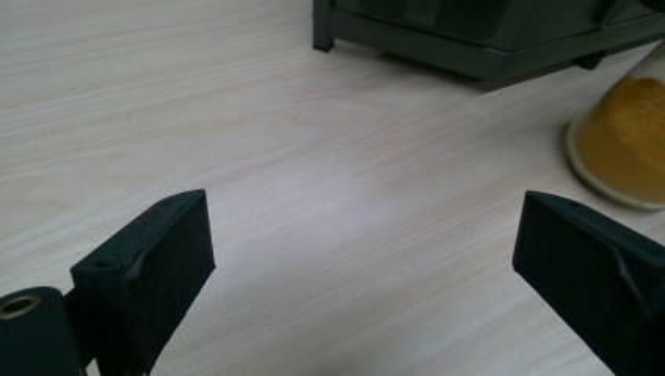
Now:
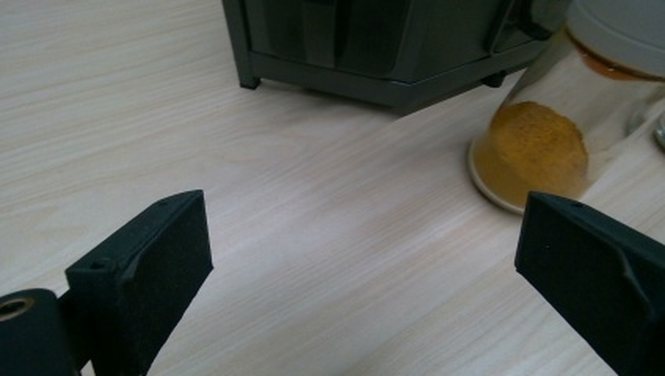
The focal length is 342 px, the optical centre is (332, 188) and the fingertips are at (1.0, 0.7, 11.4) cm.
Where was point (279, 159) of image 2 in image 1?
[356, 124]
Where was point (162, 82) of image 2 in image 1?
[232, 37]
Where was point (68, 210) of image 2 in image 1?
[137, 157]
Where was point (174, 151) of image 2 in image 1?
[245, 107]
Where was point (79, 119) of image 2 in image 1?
[148, 68]
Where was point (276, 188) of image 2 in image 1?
[353, 154]
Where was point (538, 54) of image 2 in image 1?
[651, 33]
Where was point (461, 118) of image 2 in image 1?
[554, 98]
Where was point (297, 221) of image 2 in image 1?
[375, 191]
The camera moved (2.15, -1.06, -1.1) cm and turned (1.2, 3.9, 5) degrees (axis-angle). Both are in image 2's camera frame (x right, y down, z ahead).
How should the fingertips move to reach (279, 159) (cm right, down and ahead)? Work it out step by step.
Match in image 1: (356, 124)
Lens distortion: small
Corrected for the turn = (356, 124) rotated by (-1.2, -3.9, -5) degrees = (327, 131)
Parallax in x = 327 - 279 = 48 px
Pixels from centre = 327 - 332 = -5 px
Depth = (focal length * move right - pixels from centre * move ahead) / parallax = (342 * 2.15 - (-5) * (-1.1)) / 48 = (735.3 - 5.5) / 48 = 729.8 / 48 = 15.2 cm
Right of the camera = (x - centre x) * depth / focal length = (279 - 332) * 15.2 / 342 = -2.4 cm
Down from the camera = (y - centre y) * depth / focal length = (159 - 188) * 15.2 / 342 = -1.3 cm
Offset = (right, down, depth) - fingertips = (-2.4, -1.3, 15.2) - (1.0, 0.7, 11.4) = (-3.4, -2.0, 3.8) cm
Between the fingers? no
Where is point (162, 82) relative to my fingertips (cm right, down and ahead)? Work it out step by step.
Match in image 1: (232, 37)
Lens distortion: small
Corrected for the turn = (232, 37) rotated by (-1.2, -3.9, -5) degrees = (194, 52)
Parallax in x = 194 - 162 = 32 px
Pixels from centre = 194 - 332 = -138 px
Depth = (focal length * move right - pixels from centre * move ahead) / parallax = (342 * 2.15 - (-138) * (-1.1)) / 32 = (735.3 - 151.8) / 32 = 583.5 / 32 = 18.2 cm
Right of the camera: about -9.2 cm
Down from the camera: about -5.7 cm
Offset = (right, down, depth) - fingertips = (-9.2, -5.7, 18.2) - (1.0, 0.7, 11.4) = (-10.2, -6.4, 6.8) cm
Between the fingers? no
